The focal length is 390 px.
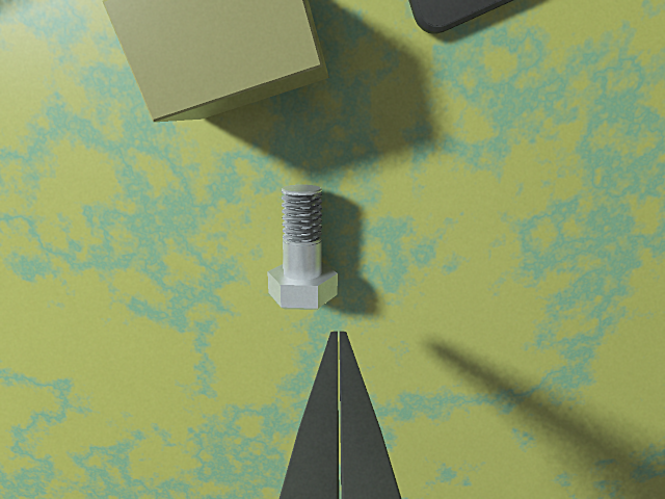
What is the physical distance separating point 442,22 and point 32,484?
38.8 centimetres

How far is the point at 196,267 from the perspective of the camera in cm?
22.0

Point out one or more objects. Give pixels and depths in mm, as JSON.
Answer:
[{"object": "bolt", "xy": [302, 254], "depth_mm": 188}, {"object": "block", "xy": [215, 52], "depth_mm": 135}]

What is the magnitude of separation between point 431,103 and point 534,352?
0.155 metres

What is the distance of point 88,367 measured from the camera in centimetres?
24.5

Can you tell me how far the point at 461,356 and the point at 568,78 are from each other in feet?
0.507

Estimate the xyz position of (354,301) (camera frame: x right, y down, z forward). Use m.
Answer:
(0.013, 0.030, 0.223)

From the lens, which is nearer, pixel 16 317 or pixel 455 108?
pixel 455 108

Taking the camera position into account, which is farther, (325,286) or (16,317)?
(16,317)

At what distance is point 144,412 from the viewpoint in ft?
0.837

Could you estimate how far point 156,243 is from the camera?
216 millimetres

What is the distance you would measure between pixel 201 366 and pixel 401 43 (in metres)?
0.210

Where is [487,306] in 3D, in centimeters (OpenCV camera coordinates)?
(8.7, 3.2, 22.1)

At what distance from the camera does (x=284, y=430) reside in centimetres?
25.6

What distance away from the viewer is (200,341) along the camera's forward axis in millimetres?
236

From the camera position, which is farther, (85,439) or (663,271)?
(85,439)

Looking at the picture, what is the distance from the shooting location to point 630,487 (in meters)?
0.262

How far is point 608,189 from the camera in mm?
198
